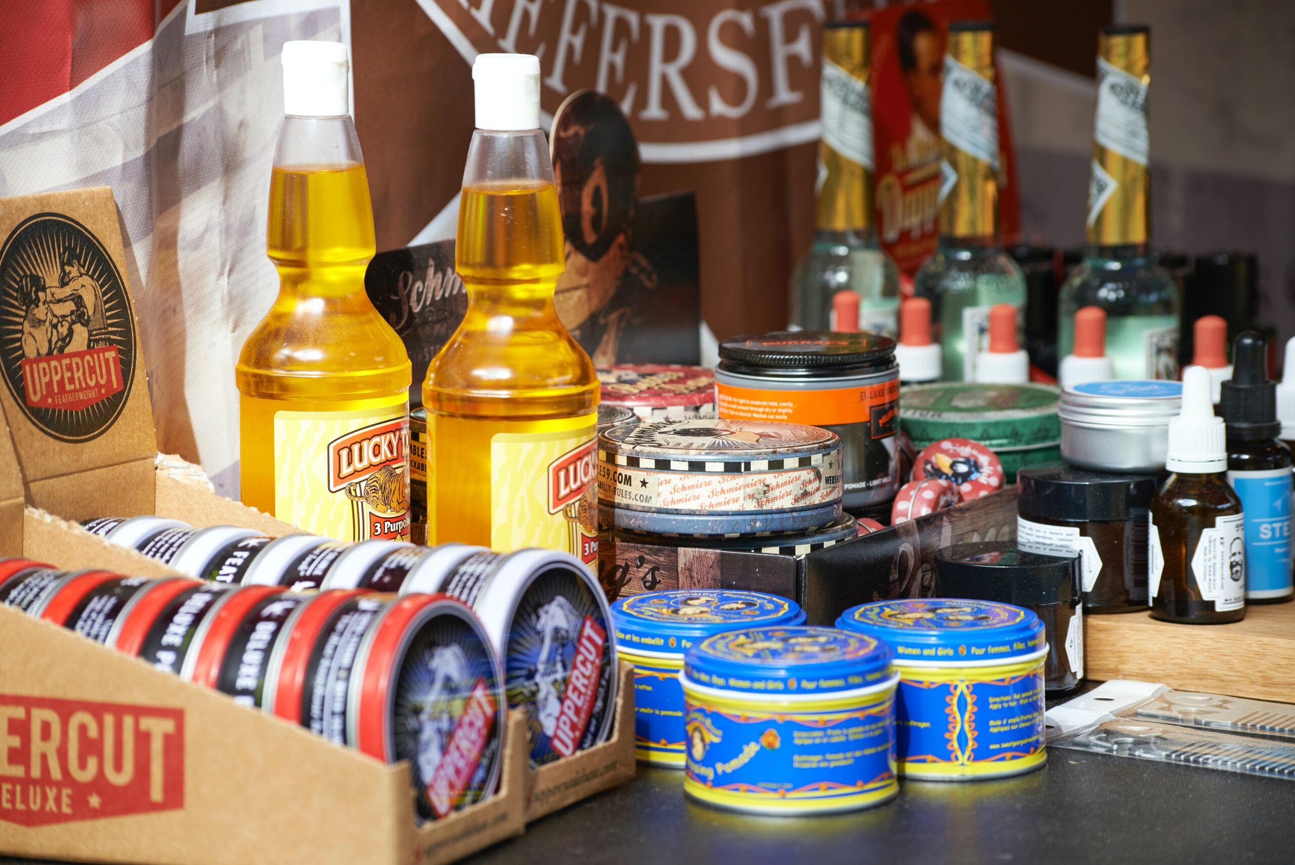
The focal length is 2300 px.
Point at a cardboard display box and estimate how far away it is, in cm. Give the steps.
Pixel: (816, 569)
Endpoints: (602, 584), (1014, 534)
Size in the image = √((1014 - 602)² + (584 - 534)²) = 415 px
Actual size ≈ 17.3 cm
Depth = focal length · actual size / size in the image = 2300 · 17.3 / 415 = 95.9 cm
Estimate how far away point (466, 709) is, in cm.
77.8
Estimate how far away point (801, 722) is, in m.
0.81
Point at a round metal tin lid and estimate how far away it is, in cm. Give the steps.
Pixel: (718, 442)
Endpoints: (599, 442), (839, 444)
Size in the image = √((839 - 599)² + (444 - 442)²) = 240 px
Actual size ≈ 10.2 cm
Depth = focal length · actual size / size in the image = 2300 · 10.2 / 240 = 97.8 cm
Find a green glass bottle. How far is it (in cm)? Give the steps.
Pixel: (967, 207)
Endpoints: (965, 378), (970, 21)
Size in the image = √((970 - 965)² + (378 - 21)²) = 357 px
Actual size ≈ 21.4 cm
Depth = focal length · actual size / size in the image = 2300 · 21.4 / 357 = 137.9 cm
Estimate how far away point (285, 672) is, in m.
0.76
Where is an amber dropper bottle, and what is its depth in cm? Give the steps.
Pixel: (1198, 520)
Endpoints: (1196, 367), (1198, 623)
Size in the image = √((1198 - 1196)² + (623 - 367)²) = 256 px
Actual size ≈ 11.1 cm
Depth = focal length · actual size / size in the image = 2300 · 11.1 / 256 = 99.7 cm
